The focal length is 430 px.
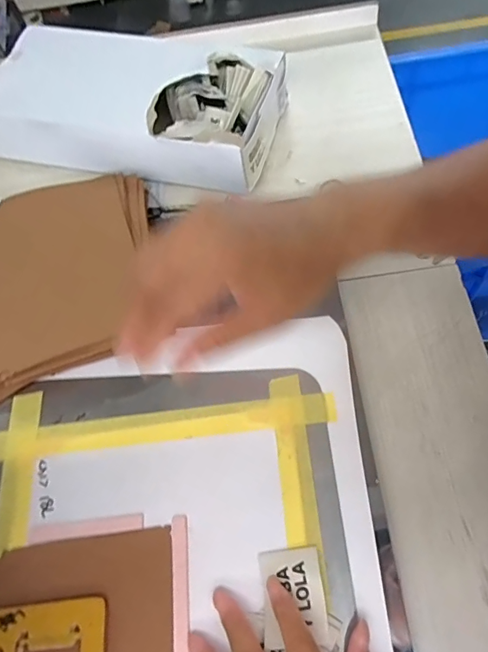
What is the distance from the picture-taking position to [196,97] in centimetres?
50.1

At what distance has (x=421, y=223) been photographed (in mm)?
281

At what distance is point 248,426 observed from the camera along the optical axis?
32.6 cm

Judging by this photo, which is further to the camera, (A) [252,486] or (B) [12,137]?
(B) [12,137]

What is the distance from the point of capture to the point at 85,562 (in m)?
0.294

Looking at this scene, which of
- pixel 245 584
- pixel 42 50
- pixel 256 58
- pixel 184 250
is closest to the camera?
pixel 184 250

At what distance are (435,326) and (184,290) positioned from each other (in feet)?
0.775

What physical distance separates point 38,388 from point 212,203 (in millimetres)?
235

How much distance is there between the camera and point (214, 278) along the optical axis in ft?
0.751

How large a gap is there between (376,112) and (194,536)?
1.556 ft

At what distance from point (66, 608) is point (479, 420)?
325 mm

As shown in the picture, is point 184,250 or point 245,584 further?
point 245,584

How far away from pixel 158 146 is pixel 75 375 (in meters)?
0.230

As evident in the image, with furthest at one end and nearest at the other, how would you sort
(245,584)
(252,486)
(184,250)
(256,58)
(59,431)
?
(256,58) > (59,431) > (252,486) > (245,584) > (184,250)

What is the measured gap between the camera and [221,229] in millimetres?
232

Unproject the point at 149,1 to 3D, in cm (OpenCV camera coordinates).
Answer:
(-42.5, -152.3, 239.0)

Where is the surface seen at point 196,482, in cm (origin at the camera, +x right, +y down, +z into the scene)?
(-3.4, 11.8, 31.2)

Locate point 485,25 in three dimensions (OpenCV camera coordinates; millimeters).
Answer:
(1049, -1271, 1948)

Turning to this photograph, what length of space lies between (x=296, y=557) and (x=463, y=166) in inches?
10.83

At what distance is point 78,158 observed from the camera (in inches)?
19.98

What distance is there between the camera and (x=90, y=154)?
497 mm

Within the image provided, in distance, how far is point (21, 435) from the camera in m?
0.355

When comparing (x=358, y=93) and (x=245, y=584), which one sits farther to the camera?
(x=358, y=93)
